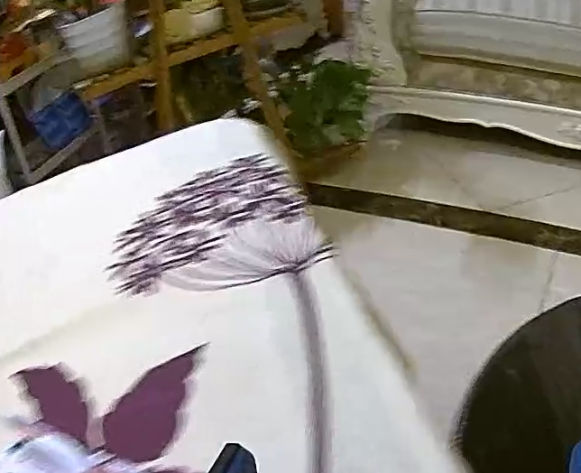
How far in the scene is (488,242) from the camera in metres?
1.22

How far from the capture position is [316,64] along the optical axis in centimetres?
147.2

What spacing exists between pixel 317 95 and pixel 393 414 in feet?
4.33

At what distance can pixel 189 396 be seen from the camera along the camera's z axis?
20.1 centimetres

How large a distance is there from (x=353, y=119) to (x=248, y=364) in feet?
4.16

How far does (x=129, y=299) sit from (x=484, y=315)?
91.6 centimetres

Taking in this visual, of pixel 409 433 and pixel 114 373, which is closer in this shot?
pixel 409 433

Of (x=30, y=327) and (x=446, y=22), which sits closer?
(x=30, y=327)

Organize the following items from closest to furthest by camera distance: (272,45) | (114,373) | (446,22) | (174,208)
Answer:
(114,373) → (174,208) → (446,22) → (272,45)

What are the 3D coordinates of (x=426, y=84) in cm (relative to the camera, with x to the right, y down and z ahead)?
(37.1, -44.3, 151.5)

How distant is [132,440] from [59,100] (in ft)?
4.45

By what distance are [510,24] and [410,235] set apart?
0.60 meters

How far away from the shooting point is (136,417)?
198mm

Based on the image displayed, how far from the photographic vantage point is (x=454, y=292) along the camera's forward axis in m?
1.11

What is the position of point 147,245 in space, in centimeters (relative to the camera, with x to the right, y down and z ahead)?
(-7.8, 0.3, 29.3)

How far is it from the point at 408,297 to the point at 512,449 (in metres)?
0.87

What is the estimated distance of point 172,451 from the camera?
18.2cm

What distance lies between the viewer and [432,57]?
4.773 feet

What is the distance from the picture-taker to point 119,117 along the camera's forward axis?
4.779 feet

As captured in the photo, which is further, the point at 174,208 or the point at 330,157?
the point at 330,157

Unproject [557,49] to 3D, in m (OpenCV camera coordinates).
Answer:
(0.639, -0.492, 1.218)

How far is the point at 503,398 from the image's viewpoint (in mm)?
272

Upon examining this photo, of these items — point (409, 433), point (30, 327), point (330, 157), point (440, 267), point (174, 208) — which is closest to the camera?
point (409, 433)
